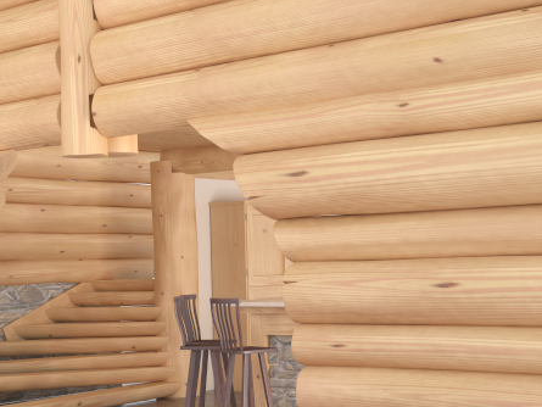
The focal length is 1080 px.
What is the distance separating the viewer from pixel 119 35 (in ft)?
29.7

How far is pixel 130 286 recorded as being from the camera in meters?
13.7

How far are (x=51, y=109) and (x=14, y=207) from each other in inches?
146

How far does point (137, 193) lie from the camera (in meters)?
14.6

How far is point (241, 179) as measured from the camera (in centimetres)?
811

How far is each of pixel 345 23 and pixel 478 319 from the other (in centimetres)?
228

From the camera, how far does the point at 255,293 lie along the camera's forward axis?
536 inches

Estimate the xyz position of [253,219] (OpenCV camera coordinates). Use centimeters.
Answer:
(-22, 21, 1374)

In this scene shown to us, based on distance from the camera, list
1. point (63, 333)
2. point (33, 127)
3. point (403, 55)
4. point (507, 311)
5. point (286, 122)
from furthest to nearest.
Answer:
point (63, 333) > point (33, 127) > point (286, 122) > point (403, 55) > point (507, 311)

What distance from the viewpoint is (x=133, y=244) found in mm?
14434

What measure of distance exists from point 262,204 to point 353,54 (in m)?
1.29

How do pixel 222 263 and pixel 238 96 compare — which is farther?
pixel 222 263

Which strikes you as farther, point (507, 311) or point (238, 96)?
point (238, 96)

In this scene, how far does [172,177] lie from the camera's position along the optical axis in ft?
43.4

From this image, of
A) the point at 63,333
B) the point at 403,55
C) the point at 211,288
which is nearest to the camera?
the point at 403,55

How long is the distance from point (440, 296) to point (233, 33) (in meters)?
2.65

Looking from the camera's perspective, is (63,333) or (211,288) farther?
(211,288)

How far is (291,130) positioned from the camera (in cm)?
797

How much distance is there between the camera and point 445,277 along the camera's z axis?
710 centimetres

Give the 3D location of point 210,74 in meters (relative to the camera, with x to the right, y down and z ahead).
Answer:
(-0.48, -1.00, 8.45)

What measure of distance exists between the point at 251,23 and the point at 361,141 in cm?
131

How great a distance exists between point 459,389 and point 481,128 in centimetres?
169

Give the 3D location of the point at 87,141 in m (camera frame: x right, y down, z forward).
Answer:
(-1.58, -0.53, 9.27)
